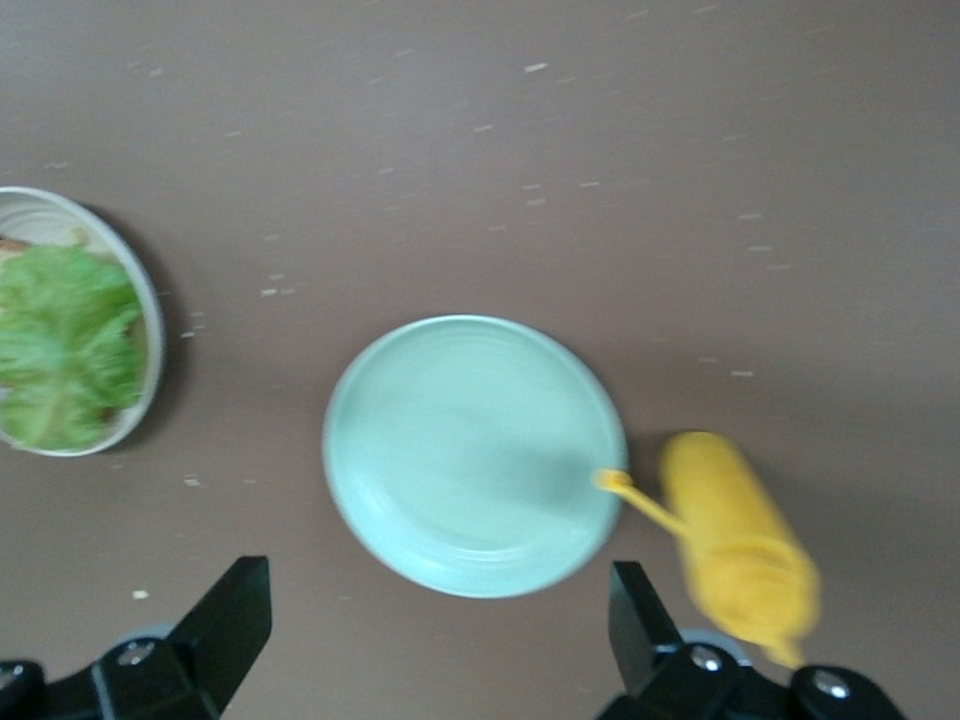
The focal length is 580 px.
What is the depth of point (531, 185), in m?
0.362
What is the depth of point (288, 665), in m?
0.483
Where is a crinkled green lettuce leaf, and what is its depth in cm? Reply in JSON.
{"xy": [71, 363], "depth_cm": 41.7}
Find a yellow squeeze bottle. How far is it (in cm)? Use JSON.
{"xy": [752, 576], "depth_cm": 23.8}
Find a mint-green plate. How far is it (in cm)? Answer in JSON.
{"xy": [471, 431], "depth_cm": 39.9}
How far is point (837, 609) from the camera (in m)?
0.386
